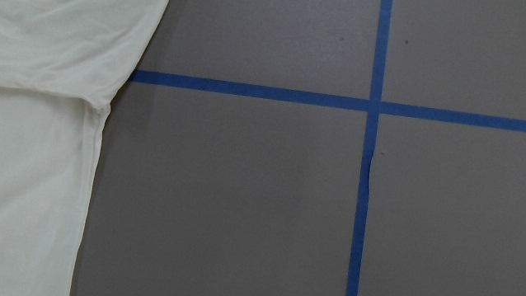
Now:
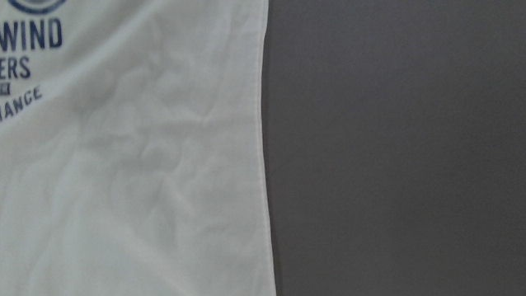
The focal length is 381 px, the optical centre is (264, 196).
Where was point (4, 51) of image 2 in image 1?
out of view
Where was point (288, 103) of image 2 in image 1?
[90, 295]
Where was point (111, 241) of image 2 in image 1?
out of view
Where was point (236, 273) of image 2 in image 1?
out of view
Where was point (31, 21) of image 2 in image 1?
out of view
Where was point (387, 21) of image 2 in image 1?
[162, 250]
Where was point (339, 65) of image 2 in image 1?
[127, 274]
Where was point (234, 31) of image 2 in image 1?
[57, 243]
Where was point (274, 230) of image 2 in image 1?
out of view
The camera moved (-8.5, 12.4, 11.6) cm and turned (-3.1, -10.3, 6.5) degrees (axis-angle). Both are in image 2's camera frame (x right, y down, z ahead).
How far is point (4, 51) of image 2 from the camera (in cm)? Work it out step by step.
Same point in image 1: out of view, so can't triangulate
Depth by eye: about 22.0 cm
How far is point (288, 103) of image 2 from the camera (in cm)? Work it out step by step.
Same point in image 1: (90, 295)
Lens distortion: small
With the camera's turn undone = (90, 295) rotated by (3.1, 10.3, -6.5) degrees = (179, 282)
Shift in y = 282 - 103 = 179 px
Pixels from centre = 282 - 196 = 86 px
Depth = (focal length * move down - pixels from centre * move ahead) / shift = (381 * 12.4 - 86 * 11.6) / 179 = (4724.4 - 997.6) / 179 = 3726.8 / 179 = 20.8 cm
